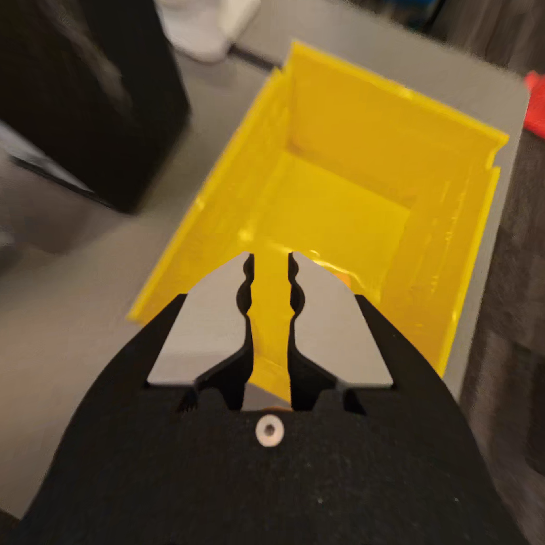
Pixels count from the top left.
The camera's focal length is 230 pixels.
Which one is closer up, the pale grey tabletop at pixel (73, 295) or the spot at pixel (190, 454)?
the spot at pixel (190, 454)
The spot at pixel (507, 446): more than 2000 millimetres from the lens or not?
no
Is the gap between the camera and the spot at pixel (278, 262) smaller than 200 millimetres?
no
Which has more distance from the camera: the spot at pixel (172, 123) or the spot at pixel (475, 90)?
the spot at pixel (475, 90)
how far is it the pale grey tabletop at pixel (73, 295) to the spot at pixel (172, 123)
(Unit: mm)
227 millimetres
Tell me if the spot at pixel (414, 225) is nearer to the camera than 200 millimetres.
no
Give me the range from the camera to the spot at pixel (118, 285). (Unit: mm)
259 millimetres
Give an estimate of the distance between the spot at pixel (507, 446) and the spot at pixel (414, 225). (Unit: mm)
1205 millimetres
